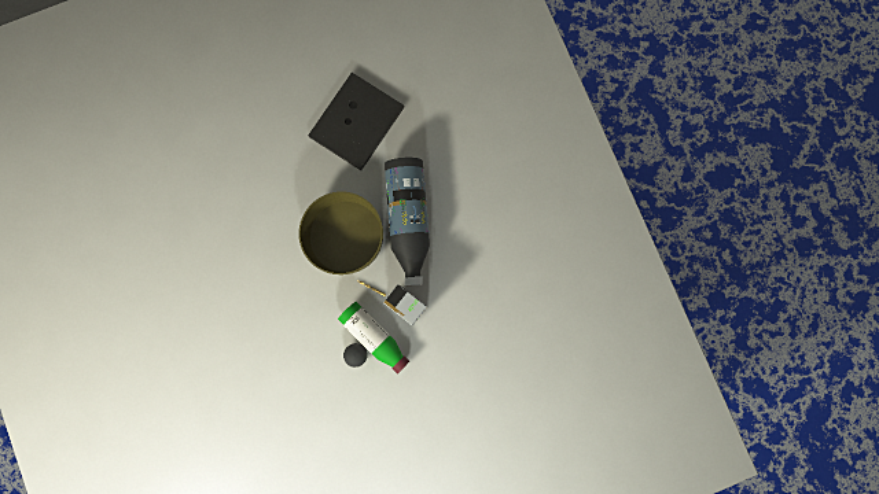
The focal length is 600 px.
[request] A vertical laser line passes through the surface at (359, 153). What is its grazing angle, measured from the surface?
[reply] 89 deg.
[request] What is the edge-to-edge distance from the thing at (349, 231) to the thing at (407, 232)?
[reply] 1.1 cm.
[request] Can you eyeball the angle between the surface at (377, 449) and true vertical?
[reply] 90 deg.
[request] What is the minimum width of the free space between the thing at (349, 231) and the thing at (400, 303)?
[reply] 6.0 cm.
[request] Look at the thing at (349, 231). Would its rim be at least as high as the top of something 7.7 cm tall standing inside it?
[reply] Nope.
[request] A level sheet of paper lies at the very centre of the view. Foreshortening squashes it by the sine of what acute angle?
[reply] 84 deg.
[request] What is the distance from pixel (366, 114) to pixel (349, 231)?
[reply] 20.8 cm.
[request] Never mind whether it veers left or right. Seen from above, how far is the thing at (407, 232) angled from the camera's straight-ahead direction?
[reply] 4 deg.
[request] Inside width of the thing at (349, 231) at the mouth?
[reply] 13.4 cm.
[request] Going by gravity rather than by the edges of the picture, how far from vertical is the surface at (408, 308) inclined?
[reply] 90 deg.
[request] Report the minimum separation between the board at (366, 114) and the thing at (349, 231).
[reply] 5.4 cm.
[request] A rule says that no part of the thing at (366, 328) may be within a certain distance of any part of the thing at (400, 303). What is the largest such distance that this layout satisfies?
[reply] 3.4 cm.
